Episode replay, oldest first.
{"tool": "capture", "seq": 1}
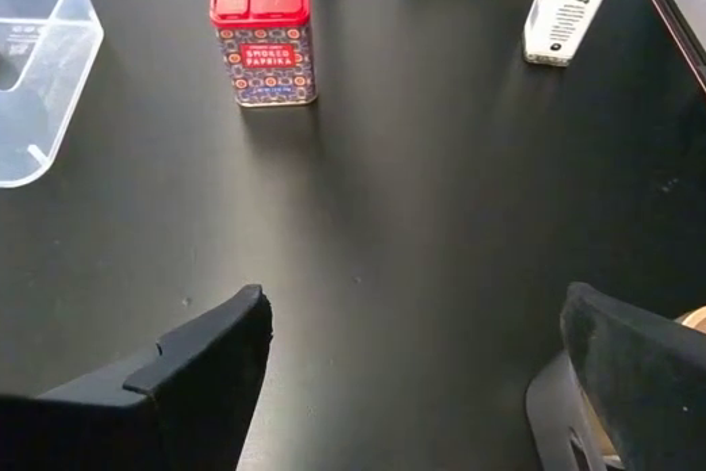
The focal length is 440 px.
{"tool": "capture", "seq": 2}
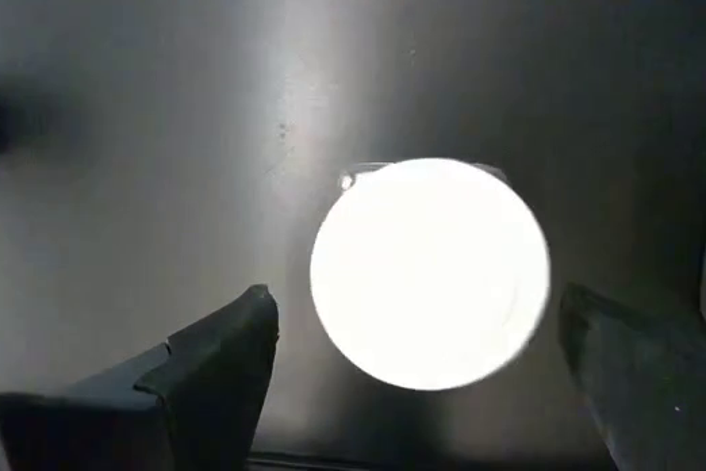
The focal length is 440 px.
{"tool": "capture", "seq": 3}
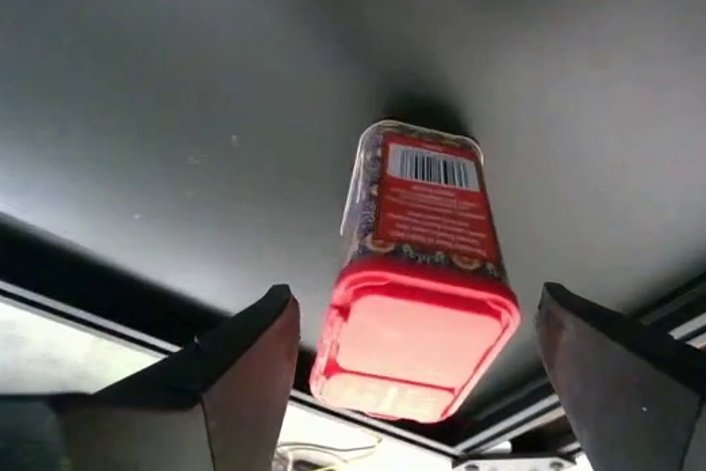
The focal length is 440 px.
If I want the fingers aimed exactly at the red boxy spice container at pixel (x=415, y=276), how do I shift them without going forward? Move 0.000 meters to the left and 0.008 meters up to align with the red boxy spice container at pixel (x=415, y=276).
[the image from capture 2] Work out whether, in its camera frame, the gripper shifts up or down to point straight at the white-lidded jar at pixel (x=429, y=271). The answer is up.
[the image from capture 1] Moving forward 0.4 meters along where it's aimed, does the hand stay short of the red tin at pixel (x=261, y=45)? nope
